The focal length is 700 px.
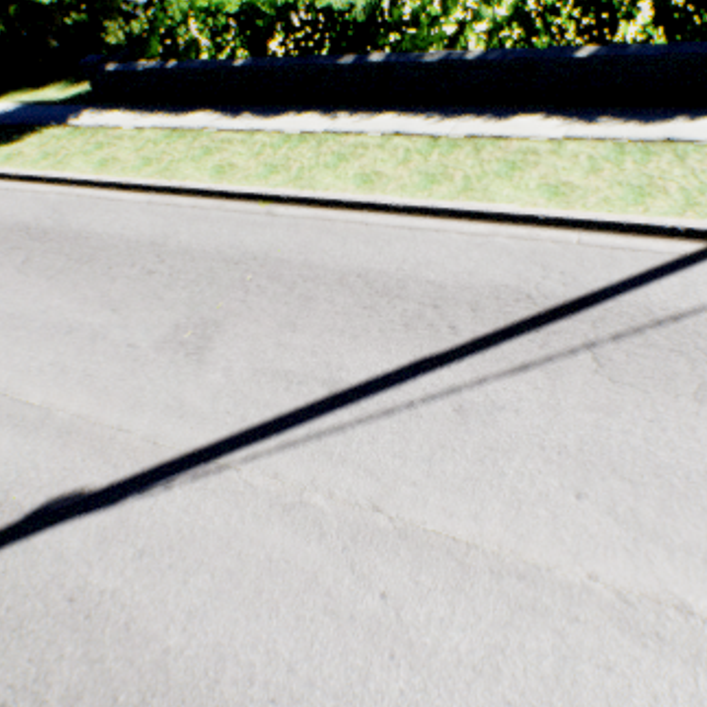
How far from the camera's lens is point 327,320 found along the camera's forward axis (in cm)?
744

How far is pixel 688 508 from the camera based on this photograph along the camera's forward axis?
4768 mm

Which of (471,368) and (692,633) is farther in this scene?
(471,368)

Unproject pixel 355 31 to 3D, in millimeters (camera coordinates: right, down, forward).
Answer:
(62, -5745, 12397)

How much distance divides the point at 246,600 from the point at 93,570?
1.35 m

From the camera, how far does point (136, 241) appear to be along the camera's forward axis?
32.5ft

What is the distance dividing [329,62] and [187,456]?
8.52 m

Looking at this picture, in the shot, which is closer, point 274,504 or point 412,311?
point 274,504

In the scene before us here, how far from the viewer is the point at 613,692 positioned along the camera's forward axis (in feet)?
13.0

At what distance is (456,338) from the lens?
676 cm

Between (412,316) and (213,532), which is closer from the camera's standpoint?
(213,532)

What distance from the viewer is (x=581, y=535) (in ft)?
15.7

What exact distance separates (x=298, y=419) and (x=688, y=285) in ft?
13.0

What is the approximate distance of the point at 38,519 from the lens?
602cm

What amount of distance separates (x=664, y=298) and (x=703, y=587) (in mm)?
3116

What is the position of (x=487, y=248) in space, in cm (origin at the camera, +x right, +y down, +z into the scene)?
(154, -121, 793)

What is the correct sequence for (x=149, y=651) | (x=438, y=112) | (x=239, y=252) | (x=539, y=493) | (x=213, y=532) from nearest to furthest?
1. (x=149, y=651)
2. (x=539, y=493)
3. (x=213, y=532)
4. (x=239, y=252)
5. (x=438, y=112)

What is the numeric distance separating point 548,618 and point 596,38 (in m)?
9.10

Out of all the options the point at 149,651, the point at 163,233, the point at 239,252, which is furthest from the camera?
the point at 163,233

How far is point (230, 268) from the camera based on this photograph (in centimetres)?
877

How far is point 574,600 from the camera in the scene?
175 inches

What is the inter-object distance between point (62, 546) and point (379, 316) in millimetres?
3611

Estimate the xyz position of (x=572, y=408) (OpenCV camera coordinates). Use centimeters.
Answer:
(182, 45, 572)
